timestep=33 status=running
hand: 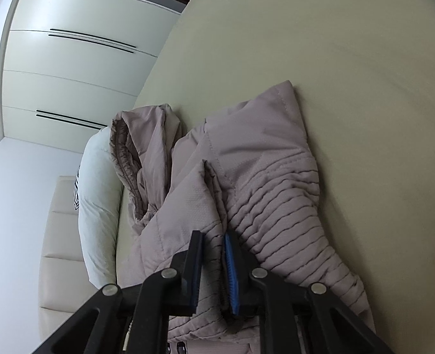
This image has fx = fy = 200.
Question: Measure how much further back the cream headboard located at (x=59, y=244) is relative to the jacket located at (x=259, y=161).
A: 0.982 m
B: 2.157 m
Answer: A: 0.982 m

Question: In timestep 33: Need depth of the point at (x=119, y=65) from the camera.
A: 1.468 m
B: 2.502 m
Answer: A: 1.468 m

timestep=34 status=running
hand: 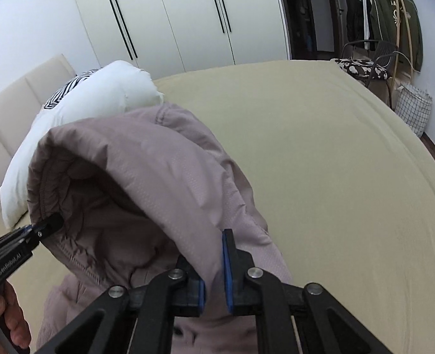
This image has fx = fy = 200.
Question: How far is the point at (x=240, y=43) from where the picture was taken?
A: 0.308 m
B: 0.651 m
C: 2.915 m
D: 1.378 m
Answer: D: 1.378 m

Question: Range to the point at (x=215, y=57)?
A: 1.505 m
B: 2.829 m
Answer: A: 1.505 m

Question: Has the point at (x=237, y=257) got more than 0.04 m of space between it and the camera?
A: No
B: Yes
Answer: B: Yes

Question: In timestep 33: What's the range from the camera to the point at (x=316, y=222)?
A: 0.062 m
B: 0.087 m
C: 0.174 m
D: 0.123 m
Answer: B: 0.087 m

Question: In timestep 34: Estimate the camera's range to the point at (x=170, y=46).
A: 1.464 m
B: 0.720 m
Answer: A: 1.464 m

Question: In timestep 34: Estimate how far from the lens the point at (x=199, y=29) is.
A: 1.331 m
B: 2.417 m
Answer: A: 1.331 m

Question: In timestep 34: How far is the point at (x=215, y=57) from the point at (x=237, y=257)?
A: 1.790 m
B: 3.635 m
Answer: A: 1.790 m

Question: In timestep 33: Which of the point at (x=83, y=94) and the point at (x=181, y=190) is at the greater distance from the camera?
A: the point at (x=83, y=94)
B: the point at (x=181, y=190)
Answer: A: the point at (x=83, y=94)

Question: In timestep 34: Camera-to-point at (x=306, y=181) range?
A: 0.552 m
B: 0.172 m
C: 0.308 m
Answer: C: 0.308 m

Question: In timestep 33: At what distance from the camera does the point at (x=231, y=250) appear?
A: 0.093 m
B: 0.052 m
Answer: A: 0.093 m

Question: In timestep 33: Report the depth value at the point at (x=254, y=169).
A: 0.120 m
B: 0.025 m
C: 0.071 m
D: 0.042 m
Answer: A: 0.120 m

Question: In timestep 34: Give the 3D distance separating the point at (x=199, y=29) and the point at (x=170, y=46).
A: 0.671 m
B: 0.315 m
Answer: B: 0.315 m

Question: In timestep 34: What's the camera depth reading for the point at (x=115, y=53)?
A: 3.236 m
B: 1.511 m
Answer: B: 1.511 m

